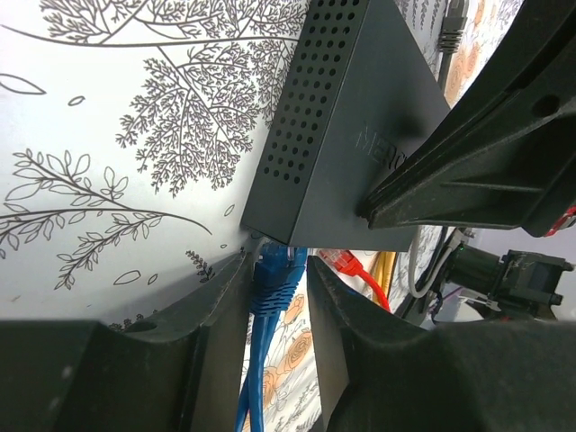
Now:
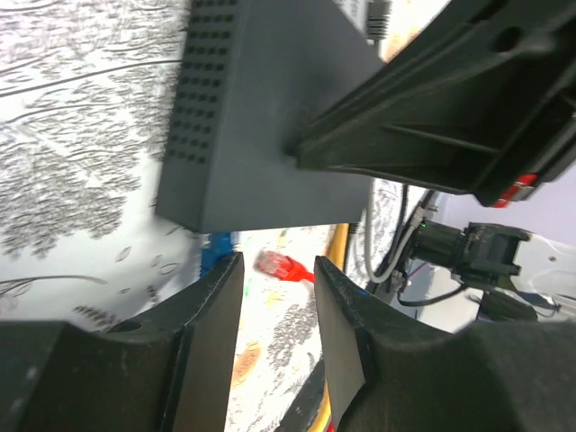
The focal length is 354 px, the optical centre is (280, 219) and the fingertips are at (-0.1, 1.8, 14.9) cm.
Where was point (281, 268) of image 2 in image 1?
[342, 258]
